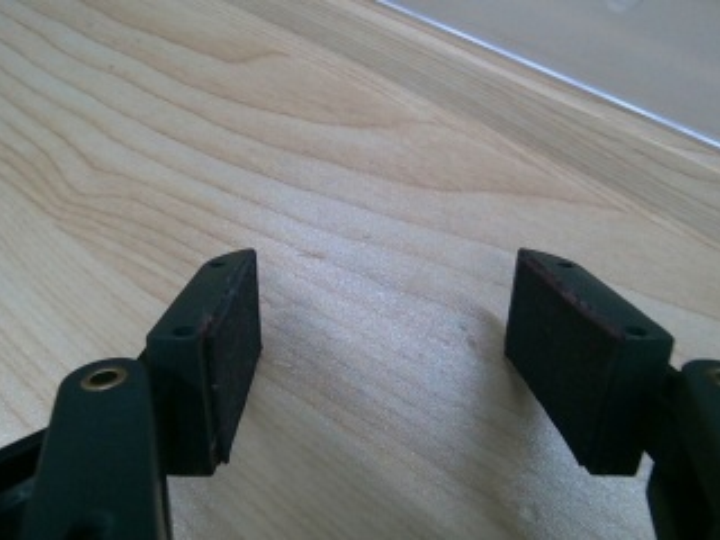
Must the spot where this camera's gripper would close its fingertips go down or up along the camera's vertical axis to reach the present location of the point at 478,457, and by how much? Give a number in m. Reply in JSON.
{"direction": "down", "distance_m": 0.032}

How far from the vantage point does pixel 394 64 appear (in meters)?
0.157

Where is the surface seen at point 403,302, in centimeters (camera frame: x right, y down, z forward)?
(1.0, 0.8, 11.7)

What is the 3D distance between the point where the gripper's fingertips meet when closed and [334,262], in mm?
17

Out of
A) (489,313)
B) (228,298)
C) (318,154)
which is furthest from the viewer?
(318,154)

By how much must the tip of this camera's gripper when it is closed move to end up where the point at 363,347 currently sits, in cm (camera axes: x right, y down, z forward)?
(-0.5, 1.1, -0.1)

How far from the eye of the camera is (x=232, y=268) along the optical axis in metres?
0.085

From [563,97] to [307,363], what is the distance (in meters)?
0.112

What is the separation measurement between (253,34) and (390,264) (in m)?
0.098

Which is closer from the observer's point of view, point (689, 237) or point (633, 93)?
point (689, 237)

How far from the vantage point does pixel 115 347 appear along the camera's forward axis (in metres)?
0.110

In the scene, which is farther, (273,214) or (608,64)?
(608,64)

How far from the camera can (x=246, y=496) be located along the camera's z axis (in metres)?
0.096

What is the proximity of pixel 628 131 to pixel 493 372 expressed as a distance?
8.8 centimetres

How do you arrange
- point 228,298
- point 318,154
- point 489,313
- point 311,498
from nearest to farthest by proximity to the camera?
point 228,298 → point 311,498 → point 489,313 → point 318,154

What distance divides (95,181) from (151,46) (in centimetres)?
5.7

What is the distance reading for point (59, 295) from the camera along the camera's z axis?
0.380 feet

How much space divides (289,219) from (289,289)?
0.020 m

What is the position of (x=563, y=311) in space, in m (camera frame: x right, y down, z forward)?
(0.033, 0.007, 0.080)

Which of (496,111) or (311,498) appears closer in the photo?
(311,498)

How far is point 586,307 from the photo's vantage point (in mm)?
75

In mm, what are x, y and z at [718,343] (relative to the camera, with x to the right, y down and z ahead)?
(83, 17, 115)

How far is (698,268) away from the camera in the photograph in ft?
0.407

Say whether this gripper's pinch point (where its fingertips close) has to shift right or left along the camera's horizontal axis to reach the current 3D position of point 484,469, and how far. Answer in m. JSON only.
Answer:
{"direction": "right", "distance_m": 0.020}

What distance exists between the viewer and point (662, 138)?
0.473 ft

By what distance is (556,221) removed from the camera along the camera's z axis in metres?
0.130
